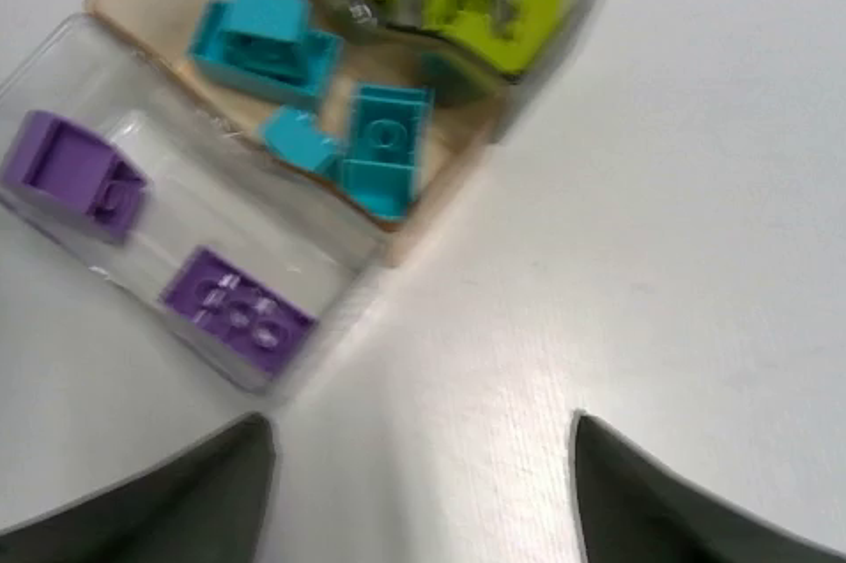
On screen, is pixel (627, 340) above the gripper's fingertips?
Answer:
Yes.
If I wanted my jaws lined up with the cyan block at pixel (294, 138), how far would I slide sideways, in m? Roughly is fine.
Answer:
Looks like 0.06 meters to the left.
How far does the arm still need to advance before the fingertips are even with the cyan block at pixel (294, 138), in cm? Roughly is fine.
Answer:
The cyan block at pixel (294, 138): 18 centimeters.
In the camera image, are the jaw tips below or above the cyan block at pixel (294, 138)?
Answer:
The jaw tips appear below the cyan block at pixel (294, 138) in the camera image.
